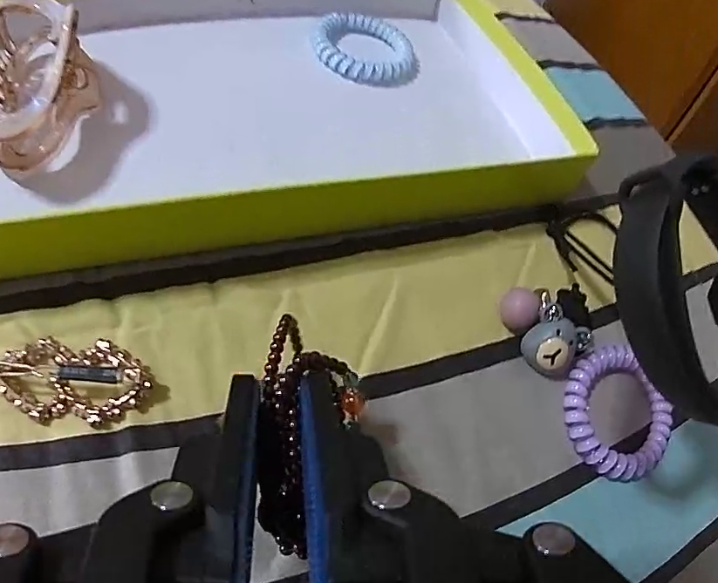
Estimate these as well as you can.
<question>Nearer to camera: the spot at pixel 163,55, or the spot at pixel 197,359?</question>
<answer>the spot at pixel 197,359</answer>
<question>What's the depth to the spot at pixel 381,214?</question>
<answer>0.186 meters</answer>
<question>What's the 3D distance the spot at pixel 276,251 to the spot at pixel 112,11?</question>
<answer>0.156 meters</answer>
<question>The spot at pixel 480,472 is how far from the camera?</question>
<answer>0.159 meters</answer>
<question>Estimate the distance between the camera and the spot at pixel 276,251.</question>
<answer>0.181 meters</answer>
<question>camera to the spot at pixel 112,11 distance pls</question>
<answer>0.215 meters</answer>
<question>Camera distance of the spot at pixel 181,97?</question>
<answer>0.206 meters</answer>
